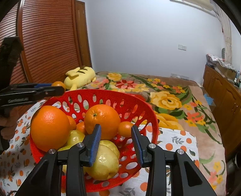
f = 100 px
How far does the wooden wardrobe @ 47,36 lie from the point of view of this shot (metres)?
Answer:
I'd say 0.582 m.
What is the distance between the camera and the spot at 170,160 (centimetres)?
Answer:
I'd estimate 6.2 cm.
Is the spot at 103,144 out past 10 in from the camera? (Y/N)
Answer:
N
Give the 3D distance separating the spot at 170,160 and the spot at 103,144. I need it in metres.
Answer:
It's about 0.125 m.
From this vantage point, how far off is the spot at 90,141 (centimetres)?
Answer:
8.2 cm.
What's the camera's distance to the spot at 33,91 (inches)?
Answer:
Roughly 3.7 in from the viewpoint.
